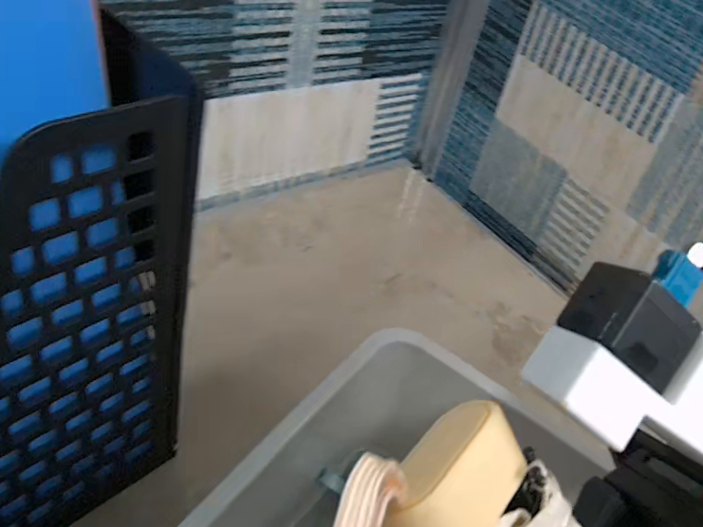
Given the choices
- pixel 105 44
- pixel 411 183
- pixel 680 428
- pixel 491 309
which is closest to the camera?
pixel 680 428

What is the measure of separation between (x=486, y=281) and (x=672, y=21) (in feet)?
1.063

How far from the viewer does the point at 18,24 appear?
32.1 centimetres

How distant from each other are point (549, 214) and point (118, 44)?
22.97 inches

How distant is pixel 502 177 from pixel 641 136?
0.698 ft

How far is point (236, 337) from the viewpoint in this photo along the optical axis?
0.595 m

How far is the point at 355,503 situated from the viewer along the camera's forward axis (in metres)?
0.162

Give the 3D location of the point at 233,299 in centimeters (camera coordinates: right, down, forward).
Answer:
(-10.4, 3.4, 63.0)

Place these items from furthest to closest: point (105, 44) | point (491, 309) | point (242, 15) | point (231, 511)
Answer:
point (491, 309) > point (242, 15) > point (105, 44) > point (231, 511)

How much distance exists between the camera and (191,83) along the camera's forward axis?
1.069 feet

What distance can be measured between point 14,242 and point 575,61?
2.028 feet

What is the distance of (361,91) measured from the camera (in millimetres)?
794

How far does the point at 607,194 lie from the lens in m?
0.732

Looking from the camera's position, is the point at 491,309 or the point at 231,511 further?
the point at 491,309

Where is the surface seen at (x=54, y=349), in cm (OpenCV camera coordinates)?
(-14.6, 4.2, 35.5)

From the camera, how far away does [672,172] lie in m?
0.661

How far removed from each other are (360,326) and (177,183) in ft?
1.038

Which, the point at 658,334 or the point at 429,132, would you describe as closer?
the point at 658,334

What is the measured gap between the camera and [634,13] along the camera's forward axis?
65.0 centimetres

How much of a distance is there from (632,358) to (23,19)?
298mm

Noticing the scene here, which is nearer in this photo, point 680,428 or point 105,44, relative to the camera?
point 680,428

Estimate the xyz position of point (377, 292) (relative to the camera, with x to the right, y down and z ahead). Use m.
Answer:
(0.032, 0.030, 0.675)

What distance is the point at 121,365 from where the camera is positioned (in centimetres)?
39.8
